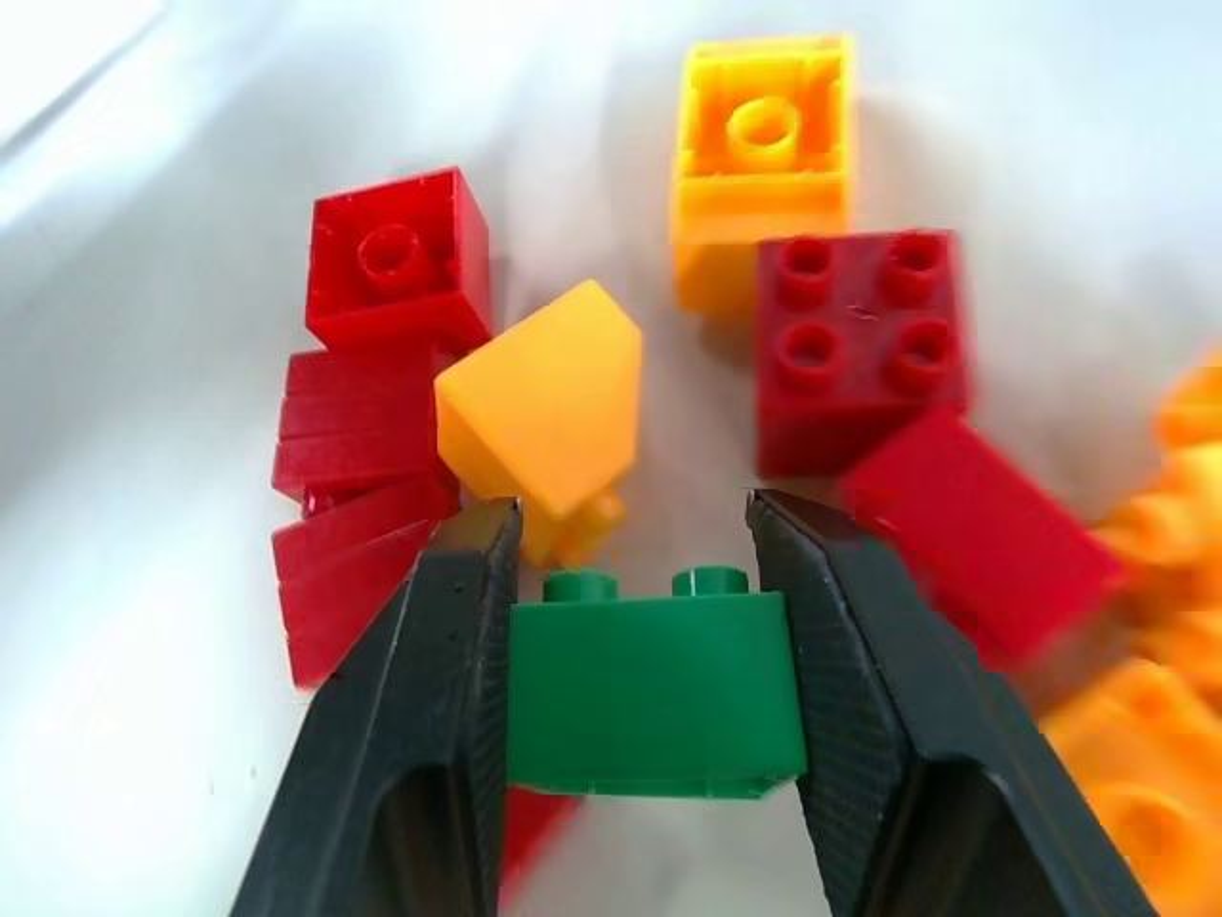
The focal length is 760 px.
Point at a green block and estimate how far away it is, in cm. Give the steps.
Pixel: (638, 696)
Edge pixels: (657, 598), (657, 795)
Apparent size = 795 - 598 = 197 px
True size ≈ 2.1 cm
Distance = focal length × true size / apparent size = 760 × 2.1 / 197 = 8.1 cm
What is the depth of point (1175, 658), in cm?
9.5
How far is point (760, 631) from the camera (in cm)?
8.1
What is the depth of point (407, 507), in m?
0.118
